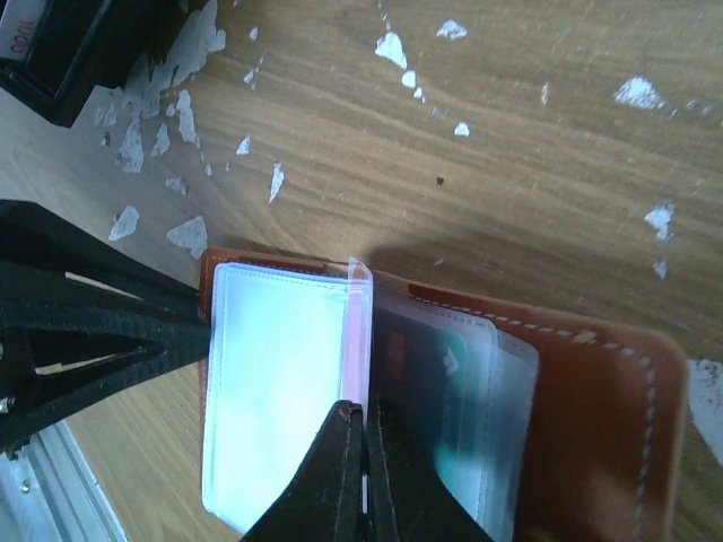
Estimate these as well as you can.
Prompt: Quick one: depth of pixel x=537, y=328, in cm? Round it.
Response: 10 centimeters

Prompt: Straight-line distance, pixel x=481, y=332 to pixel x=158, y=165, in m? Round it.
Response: 0.18 meters

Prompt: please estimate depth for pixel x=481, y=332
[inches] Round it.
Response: 4 inches

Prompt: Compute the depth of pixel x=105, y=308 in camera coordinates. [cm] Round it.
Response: 14 centimeters

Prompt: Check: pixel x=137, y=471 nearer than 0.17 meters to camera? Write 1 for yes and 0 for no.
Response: 0

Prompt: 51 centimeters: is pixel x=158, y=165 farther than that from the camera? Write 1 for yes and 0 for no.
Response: 0

